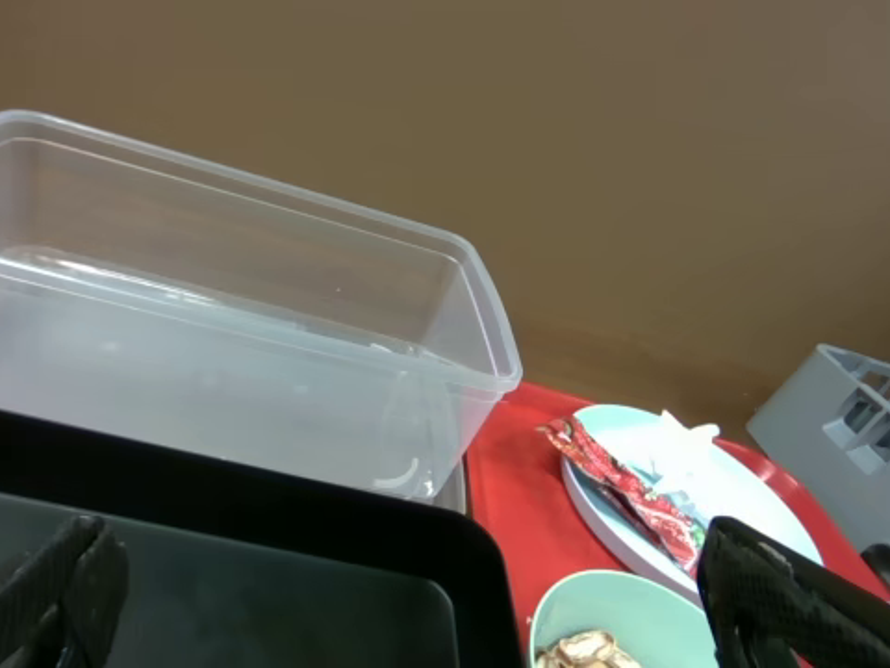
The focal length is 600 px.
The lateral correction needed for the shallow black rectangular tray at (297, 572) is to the left.
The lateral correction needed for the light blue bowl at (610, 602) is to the right.
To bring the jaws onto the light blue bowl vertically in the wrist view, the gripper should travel 17.0cm down.
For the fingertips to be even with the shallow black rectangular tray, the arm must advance 13.4cm.
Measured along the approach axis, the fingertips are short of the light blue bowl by 13.2cm.
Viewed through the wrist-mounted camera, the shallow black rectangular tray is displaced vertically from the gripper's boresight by 15.2cm down.
